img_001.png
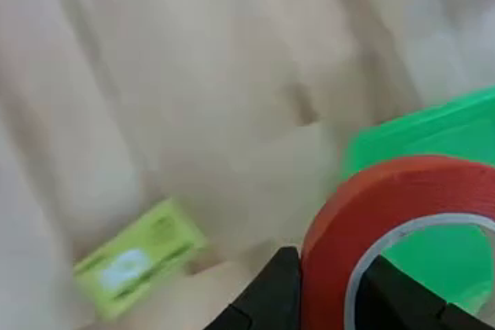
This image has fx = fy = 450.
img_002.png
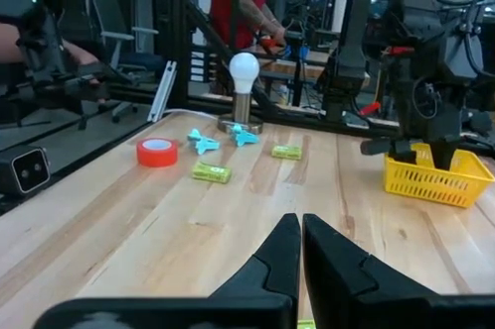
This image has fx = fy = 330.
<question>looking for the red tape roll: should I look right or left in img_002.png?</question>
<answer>left</answer>
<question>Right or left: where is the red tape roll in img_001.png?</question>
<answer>right</answer>
